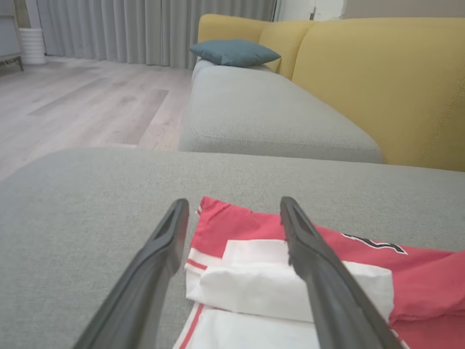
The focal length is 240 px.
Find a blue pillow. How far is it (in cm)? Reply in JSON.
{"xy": [233, 51], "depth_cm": 151.7}
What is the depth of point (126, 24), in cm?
302.7
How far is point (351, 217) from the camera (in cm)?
28.3
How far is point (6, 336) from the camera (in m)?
0.151
